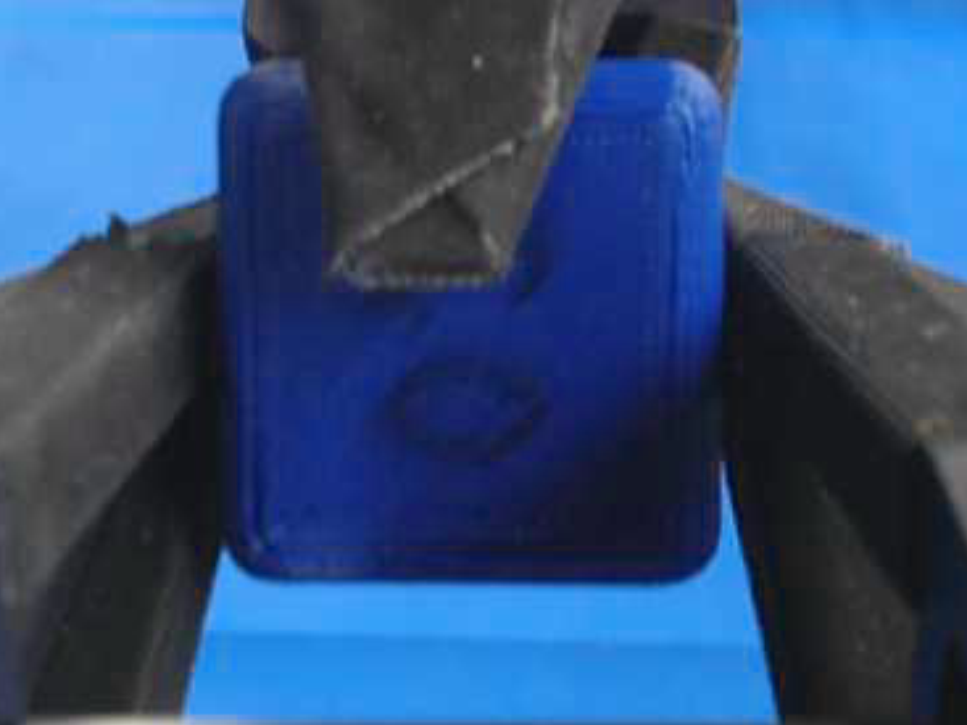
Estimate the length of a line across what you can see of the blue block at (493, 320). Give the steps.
Physical size ≈ 4.0 cm
Opposite edges: (220, 320), (720, 320)
Apparent size = 720 − 220 = 500 px
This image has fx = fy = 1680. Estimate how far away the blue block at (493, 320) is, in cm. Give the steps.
Distance from the camera = focal length × physical size ÷ apparent size = 1680 × 4.0 ÷ 500 = 13.4 cm
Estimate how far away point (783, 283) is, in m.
0.126
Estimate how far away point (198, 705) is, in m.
0.464
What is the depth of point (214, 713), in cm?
46.2
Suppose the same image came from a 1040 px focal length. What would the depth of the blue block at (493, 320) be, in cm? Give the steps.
Distance from the camera = focal length × physical size ÷ apparent size = 1040 × 4.0 ÷ 500 = 8.3 cm
